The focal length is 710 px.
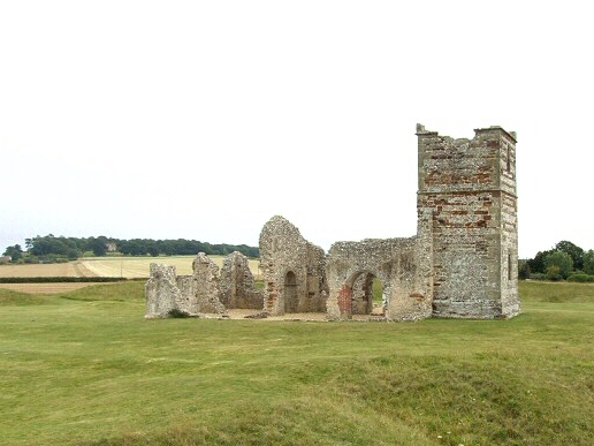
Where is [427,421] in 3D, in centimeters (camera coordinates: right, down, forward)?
(289, 439, 1552)

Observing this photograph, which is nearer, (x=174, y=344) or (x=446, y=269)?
(x=174, y=344)

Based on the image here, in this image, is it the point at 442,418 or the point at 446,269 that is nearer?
the point at 442,418

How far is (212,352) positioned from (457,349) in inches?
294

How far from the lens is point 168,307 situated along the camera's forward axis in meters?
31.7

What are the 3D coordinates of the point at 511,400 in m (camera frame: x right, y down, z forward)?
(4.98, 4.11, 16.12)

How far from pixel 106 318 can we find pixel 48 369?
40.0 ft

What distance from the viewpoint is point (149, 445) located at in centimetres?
1303

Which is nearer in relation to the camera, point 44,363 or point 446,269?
point 44,363

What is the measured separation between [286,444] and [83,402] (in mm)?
5659

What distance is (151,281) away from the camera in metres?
32.0

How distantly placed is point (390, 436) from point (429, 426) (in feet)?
4.60

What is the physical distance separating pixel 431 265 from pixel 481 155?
4890 millimetres

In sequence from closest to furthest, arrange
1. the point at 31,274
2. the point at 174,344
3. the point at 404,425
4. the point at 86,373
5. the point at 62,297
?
the point at 404,425, the point at 86,373, the point at 174,344, the point at 62,297, the point at 31,274

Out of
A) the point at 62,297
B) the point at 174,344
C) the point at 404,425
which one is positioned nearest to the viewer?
the point at 404,425

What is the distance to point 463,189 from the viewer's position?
28.4 metres

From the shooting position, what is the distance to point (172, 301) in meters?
31.6

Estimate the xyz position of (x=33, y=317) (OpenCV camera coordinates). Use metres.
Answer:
(-12.00, 4.34, 33.45)

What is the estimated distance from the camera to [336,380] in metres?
17.0

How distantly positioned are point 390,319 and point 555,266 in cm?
2956

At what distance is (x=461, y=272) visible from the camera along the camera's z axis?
28211 mm

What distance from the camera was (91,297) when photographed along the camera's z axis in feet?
156

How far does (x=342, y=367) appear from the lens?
17909mm
